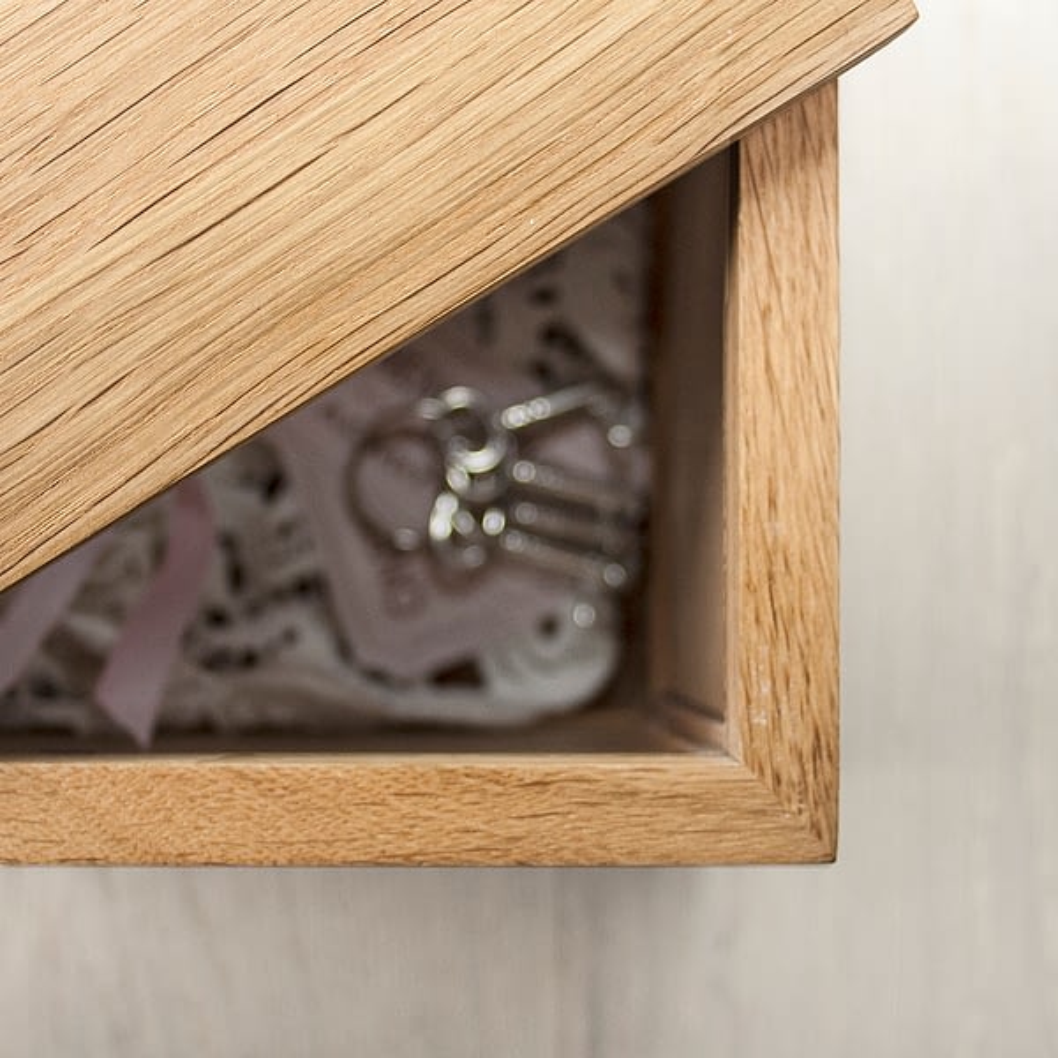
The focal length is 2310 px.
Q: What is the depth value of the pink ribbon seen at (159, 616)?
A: 40.8 centimetres
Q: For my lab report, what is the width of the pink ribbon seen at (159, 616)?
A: 0.9 centimetres
